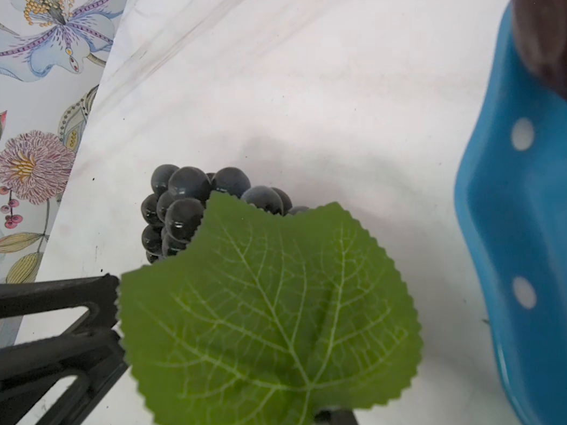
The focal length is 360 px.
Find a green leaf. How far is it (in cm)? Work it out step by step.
Position in the image: (271, 328)
Edges: (205, 215), (313, 413)
Span in the image = sqrt((313 - 205)^2 + (413 - 215)^2) = 226 px
Real span ≈ 5.3 cm
Depth = focal length * real span / span in the image = 360 * 5.3 / 226 = 8.4 cm
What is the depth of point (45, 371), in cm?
10.6
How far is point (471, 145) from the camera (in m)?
0.101
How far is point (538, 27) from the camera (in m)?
0.073
